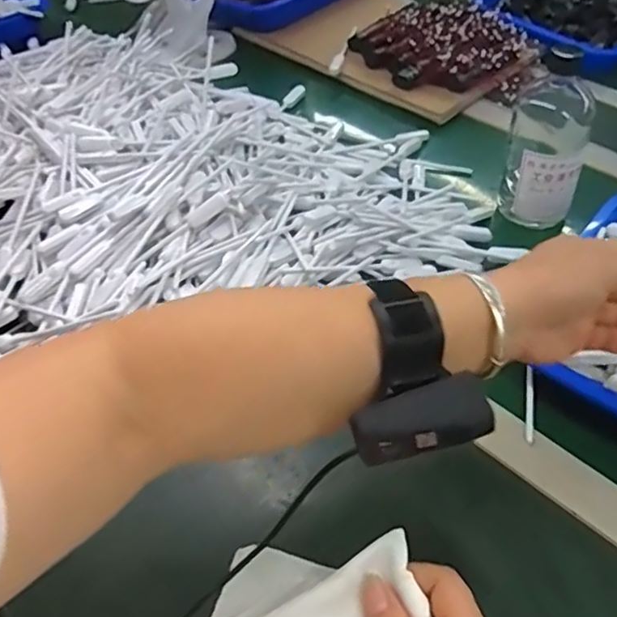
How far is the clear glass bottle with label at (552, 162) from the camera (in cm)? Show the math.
Edge pixels: (562, 76), (524, 227)
True span ≈ 15.2 cm
Span in the image = √((562 − 524)² + (227 − 76)²) = 156 px
Focal length ≈ 600 px
Distance = focal length × true span / span in the image = 600 × 15.2 / 156 = 58.5 cm
